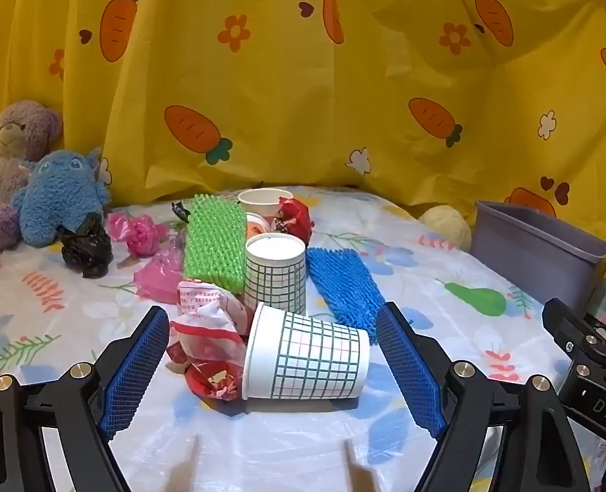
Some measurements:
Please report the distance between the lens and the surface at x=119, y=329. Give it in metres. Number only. 0.245
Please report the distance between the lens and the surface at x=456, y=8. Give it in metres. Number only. 0.461
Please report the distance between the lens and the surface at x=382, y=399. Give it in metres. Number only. 0.200
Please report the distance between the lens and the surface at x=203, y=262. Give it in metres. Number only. 0.241
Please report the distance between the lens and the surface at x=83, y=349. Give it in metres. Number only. 0.209
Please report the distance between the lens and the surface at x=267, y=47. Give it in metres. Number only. 0.476
